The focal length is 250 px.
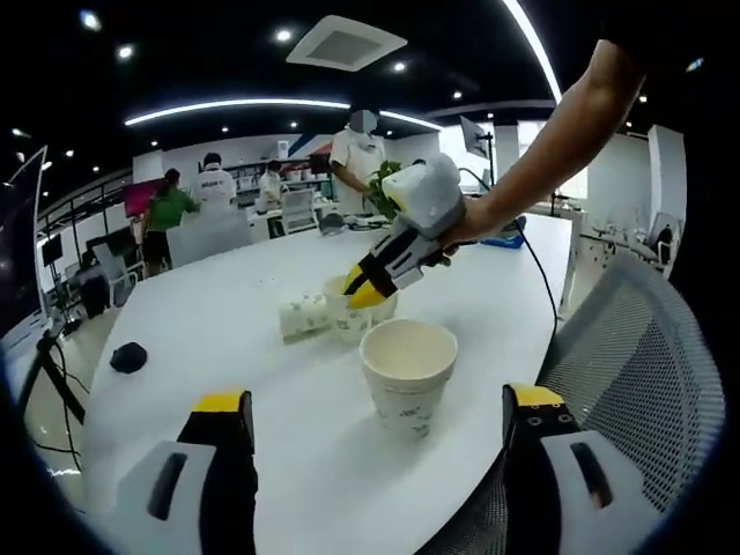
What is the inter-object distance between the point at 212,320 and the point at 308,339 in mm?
243

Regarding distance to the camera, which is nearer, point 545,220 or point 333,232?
point 333,232

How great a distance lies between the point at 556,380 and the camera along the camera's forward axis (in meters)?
0.230

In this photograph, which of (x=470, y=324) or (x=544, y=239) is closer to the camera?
(x=470, y=324)

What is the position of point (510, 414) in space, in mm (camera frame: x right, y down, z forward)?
(57, 58, 80)

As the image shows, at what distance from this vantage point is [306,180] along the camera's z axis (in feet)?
16.417

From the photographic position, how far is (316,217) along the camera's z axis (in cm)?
313.7

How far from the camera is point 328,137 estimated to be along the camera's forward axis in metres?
5.658

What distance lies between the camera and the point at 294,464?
0.167 metres

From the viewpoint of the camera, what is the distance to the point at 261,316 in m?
0.438

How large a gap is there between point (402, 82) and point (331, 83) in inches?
50.72

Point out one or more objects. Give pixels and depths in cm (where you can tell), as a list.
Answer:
- cable [542,278]
- grey mesh chair [630,370]
- upright paper cup [409,374]
- white table [232,335]: 37.3 cm

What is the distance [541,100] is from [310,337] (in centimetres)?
559.7

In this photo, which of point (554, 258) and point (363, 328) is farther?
point (554, 258)

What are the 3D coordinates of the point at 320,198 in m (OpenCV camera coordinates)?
(-0.926, -1.317, 3.926)

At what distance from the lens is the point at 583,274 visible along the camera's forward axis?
2.301 m

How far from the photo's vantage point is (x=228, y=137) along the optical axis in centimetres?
378.6

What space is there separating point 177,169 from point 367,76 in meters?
3.833
